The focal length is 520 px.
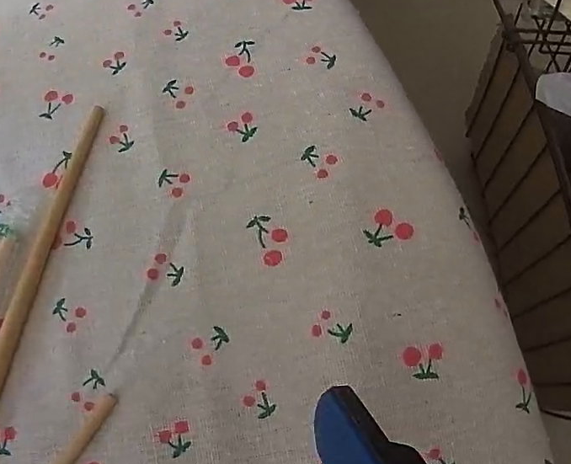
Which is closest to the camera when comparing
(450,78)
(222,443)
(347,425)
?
(347,425)

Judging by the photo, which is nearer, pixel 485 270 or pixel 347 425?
pixel 347 425

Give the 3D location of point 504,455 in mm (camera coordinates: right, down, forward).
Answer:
(78, 71, 152)

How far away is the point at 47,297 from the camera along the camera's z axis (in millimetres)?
174

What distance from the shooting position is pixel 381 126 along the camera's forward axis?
0.623 feet

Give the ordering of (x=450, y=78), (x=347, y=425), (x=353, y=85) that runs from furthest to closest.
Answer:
(x=450, y=78) > (x=353, y=85) > (x=347, y=425)

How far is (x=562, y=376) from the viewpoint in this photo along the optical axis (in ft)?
1.025

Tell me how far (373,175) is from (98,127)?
0.357 ft

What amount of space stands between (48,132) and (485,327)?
0.185 m

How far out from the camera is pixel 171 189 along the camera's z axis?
0.611ft

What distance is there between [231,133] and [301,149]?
2.8 cm

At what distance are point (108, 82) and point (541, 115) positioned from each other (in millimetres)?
267

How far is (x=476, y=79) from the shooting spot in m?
0.554

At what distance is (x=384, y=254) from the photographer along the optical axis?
0.174m

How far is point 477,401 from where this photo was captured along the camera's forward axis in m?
0.158

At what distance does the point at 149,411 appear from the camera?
16.1 cm

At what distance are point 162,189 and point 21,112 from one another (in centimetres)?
7.9

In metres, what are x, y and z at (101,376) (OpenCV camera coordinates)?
(-0.062, 0.050, 0.165)

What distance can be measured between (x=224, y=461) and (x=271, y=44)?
0.159m

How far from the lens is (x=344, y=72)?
0.653ft

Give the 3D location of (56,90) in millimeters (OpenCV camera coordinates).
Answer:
(-97, -63, 204)

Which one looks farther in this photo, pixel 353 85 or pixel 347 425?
pixel 353 85

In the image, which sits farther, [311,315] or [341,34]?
[341,34]
